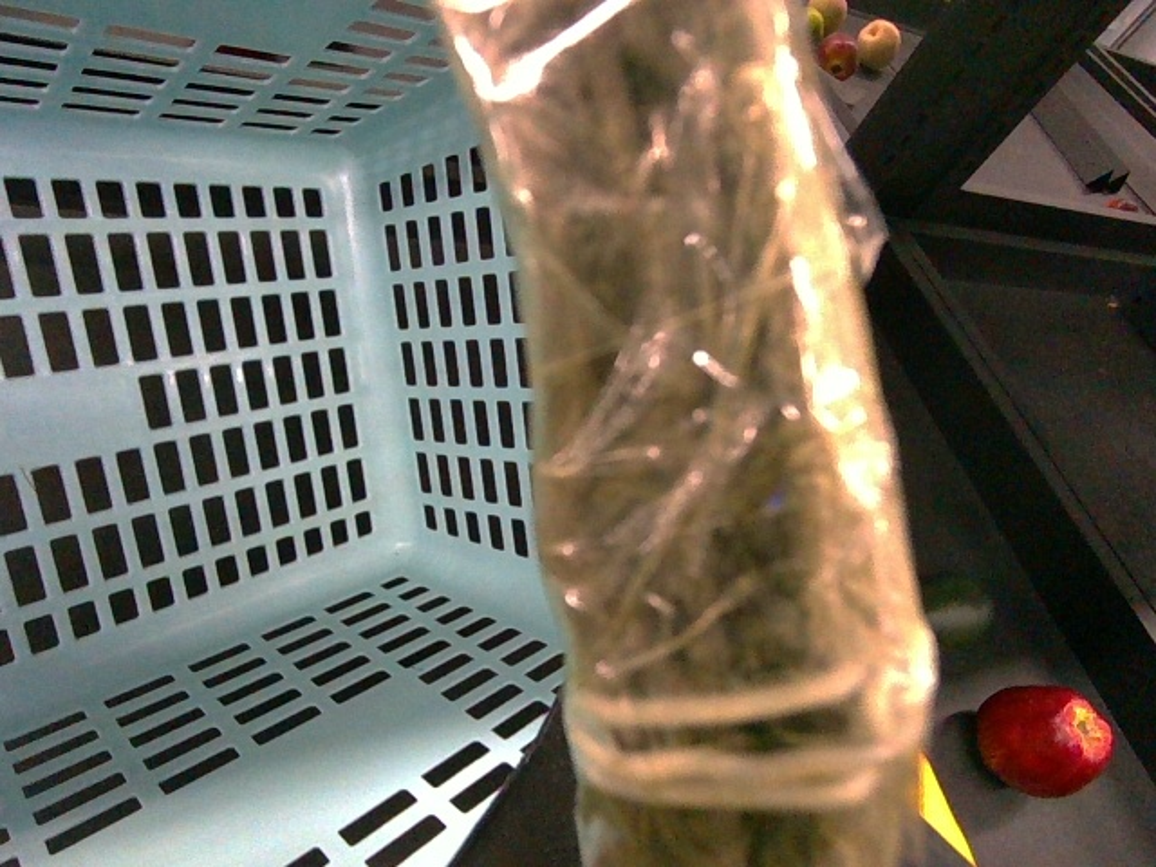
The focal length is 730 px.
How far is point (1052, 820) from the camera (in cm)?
55.9
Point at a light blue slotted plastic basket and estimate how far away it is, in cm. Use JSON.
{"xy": [282, 649], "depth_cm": 29.4}
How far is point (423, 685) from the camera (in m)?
0.27
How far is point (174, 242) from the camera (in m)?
0.28
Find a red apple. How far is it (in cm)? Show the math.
Position in the image: (1044, 741)
Opposite edges: (1045, 687), (1045, 797)
Span in the image = 797 - 687 = 110 px
Real span ~ 8.0 cm
Distance from the camera = focal length * real span / span in the image = 730 * 8.0 / 110 = 53.1 cm
